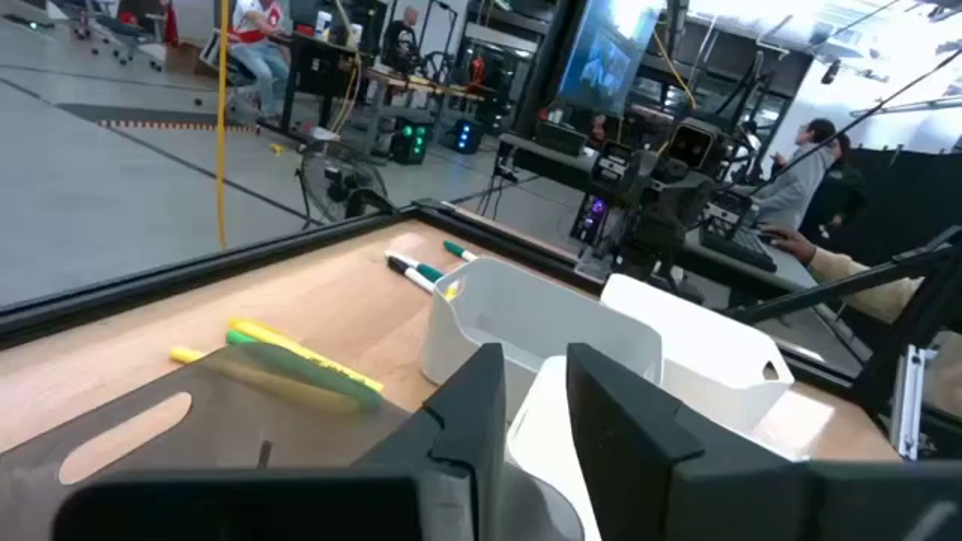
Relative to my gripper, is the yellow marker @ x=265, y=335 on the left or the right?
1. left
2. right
1

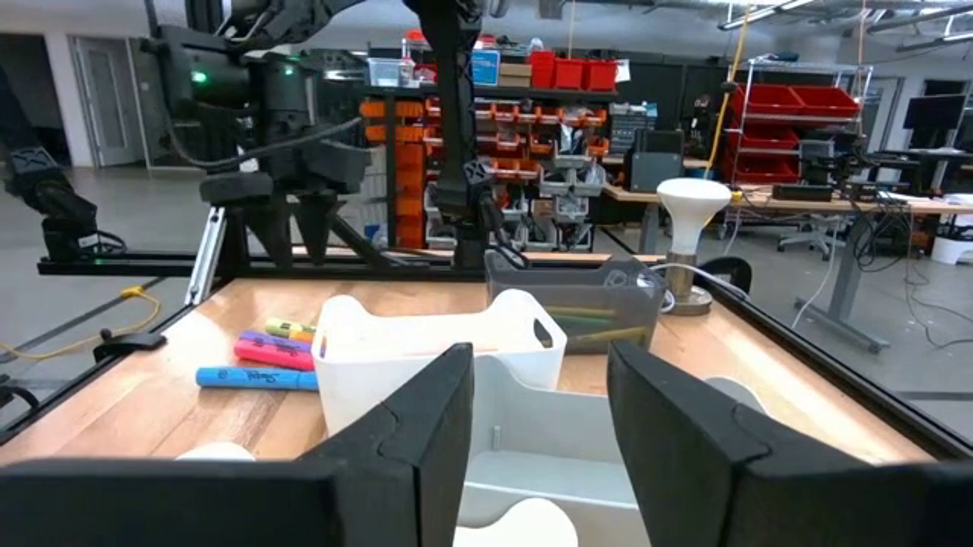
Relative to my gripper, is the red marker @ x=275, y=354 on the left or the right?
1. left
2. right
1

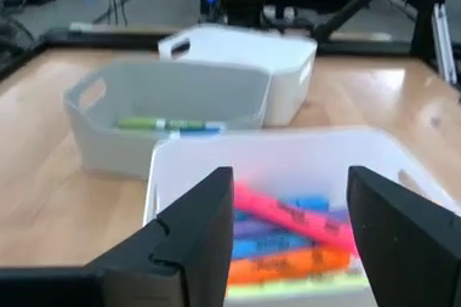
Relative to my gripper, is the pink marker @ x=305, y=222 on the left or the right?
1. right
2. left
1

